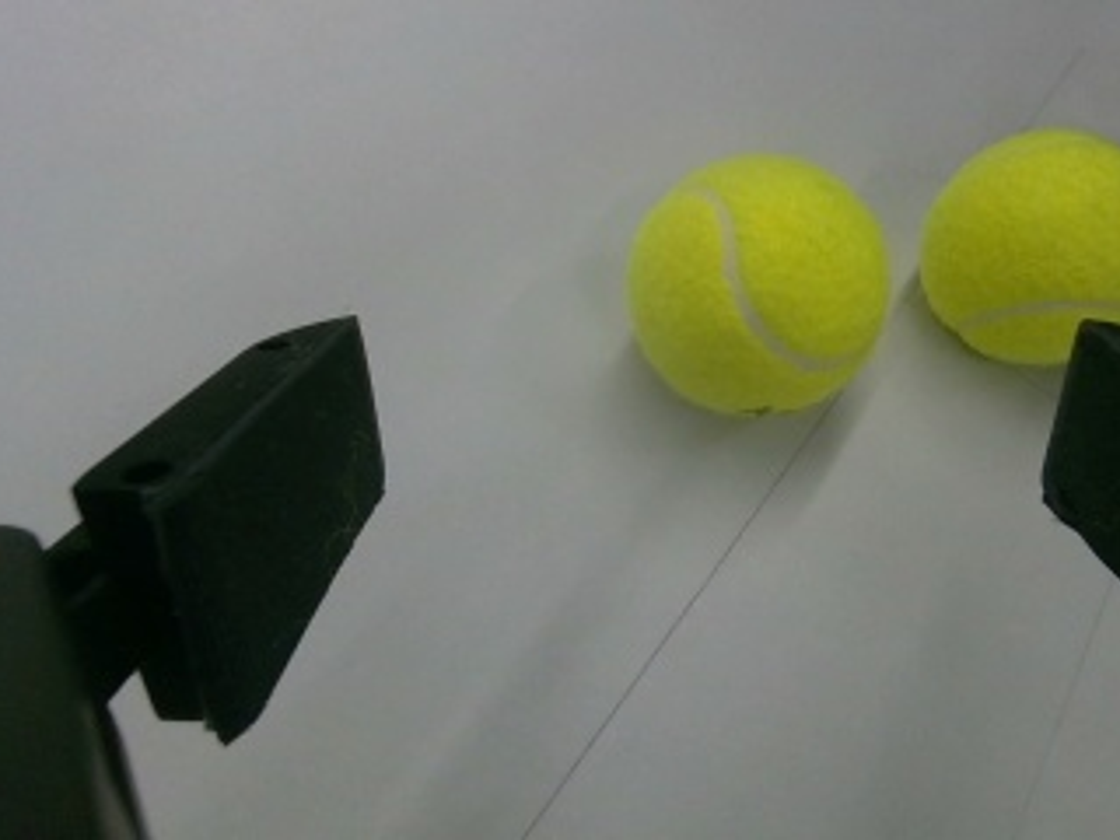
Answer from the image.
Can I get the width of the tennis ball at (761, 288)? Roughly 61 mm.
